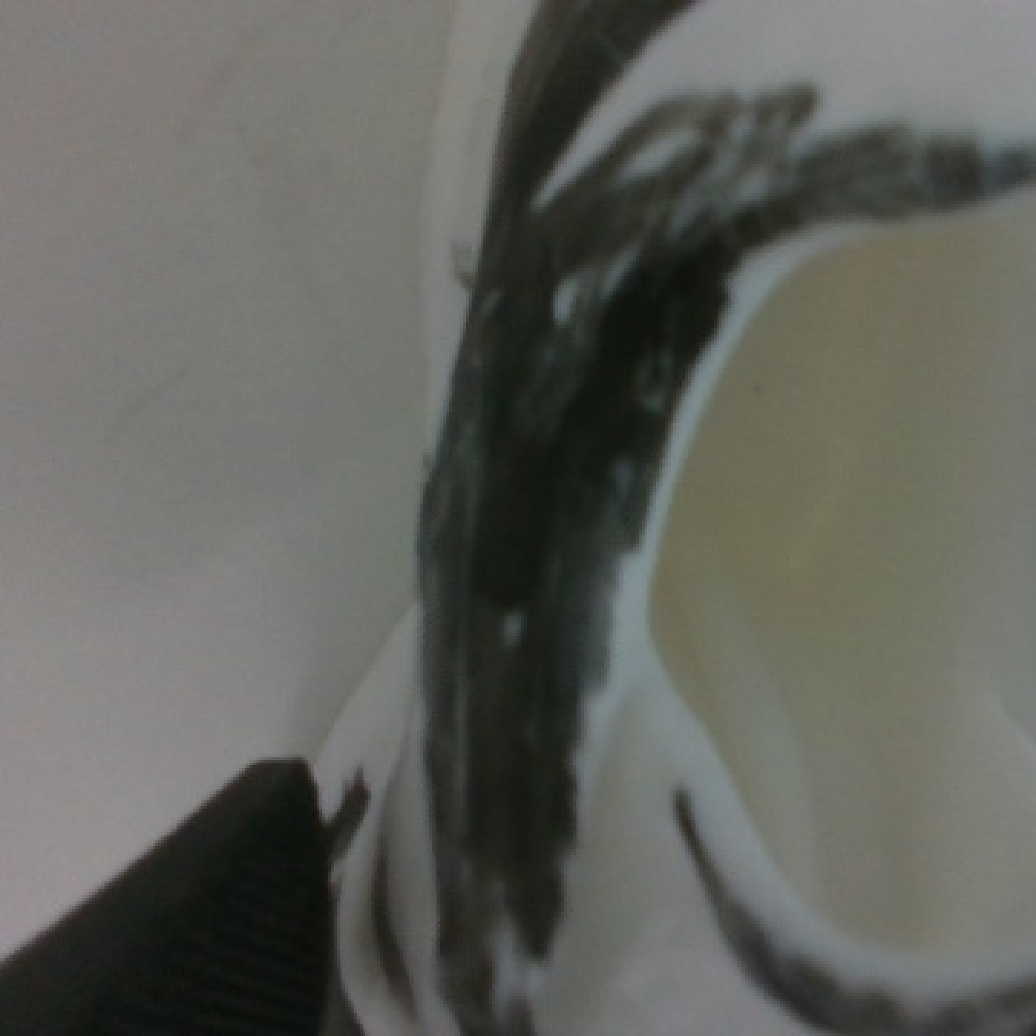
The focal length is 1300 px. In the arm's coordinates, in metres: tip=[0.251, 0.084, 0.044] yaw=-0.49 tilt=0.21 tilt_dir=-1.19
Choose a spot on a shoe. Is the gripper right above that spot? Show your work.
Shoe: pixel (815, 548)
Where the gripper would land: (725, 837)
Gap right in the image ≈ 0.012 m
Gap up in the image ≈ 0.021 m
Image right, in the arm's axes = (cos(yaw), sin(yaw)) = (cos(-0.49), sin(-0.49)) = (0.882, -0.471)
Image up, in the arm's axes = (-sin(yaw), cos(yaw)) = (0.471, 0.882)
Move = gap right · image right + gap up · image up = 0.012 · (0.882, -0.471) + 0.021 · (0.471, 0.882) = (0.020, 0.013) m
Goal = tip + move = (0.251, 0.084) + (0.020, 0.013) = (0.271, 0.097) m
Distance to move = √(0.020² + 0.013²) = 0.024 m
Lined up (within 0.02 m)? 0.024 ≥ 0.02, so no
